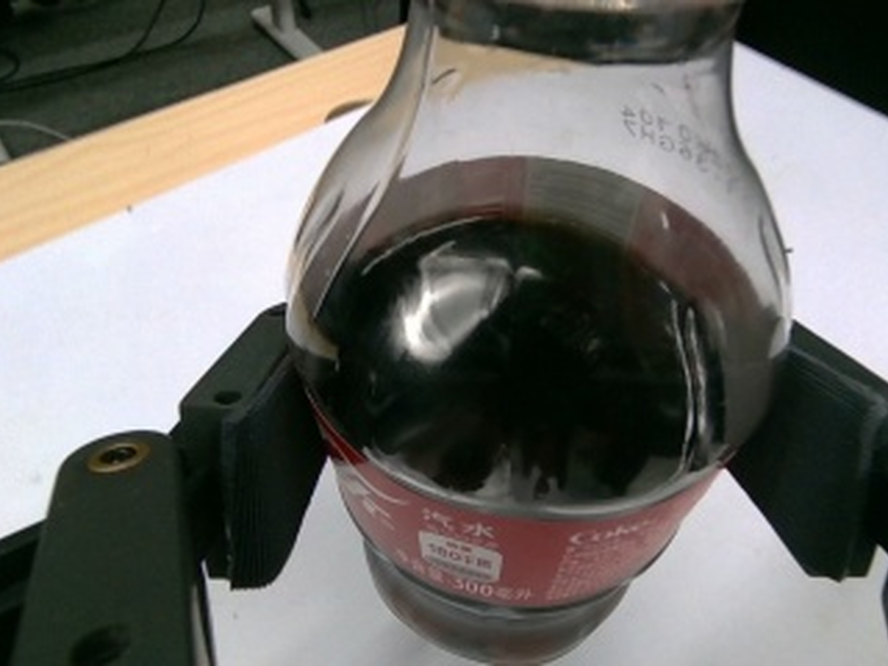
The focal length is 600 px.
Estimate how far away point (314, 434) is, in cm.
9.5
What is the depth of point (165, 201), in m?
0.281
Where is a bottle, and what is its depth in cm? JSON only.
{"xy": [536, 320], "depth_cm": 6.4}
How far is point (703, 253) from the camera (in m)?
0.067
